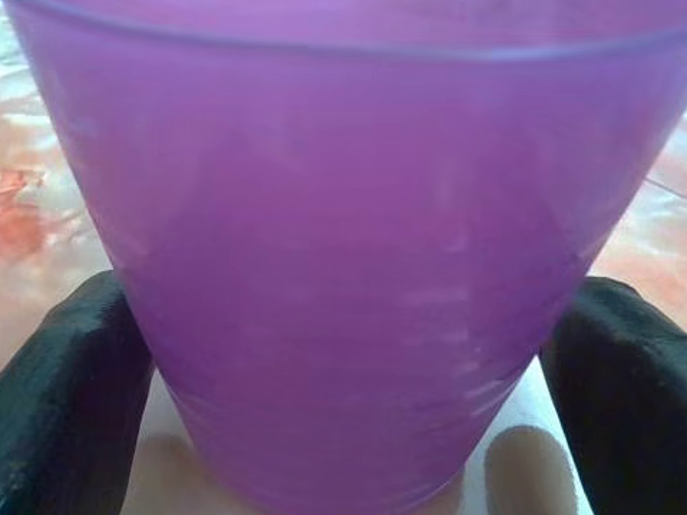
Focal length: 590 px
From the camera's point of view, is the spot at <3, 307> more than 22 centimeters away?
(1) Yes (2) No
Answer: (2) No
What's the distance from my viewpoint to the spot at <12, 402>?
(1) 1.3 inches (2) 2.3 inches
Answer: (2) 2.3 inches
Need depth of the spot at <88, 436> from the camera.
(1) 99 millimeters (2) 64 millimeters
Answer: (2) 64 millimeters
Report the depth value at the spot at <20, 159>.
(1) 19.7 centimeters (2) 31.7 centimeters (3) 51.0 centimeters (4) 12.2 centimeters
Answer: (1) 19.7 centimeters
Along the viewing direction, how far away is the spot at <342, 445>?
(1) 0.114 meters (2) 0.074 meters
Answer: (2) 0.074 meters
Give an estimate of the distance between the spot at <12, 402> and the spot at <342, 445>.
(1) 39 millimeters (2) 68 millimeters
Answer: (1) 39 millimeters
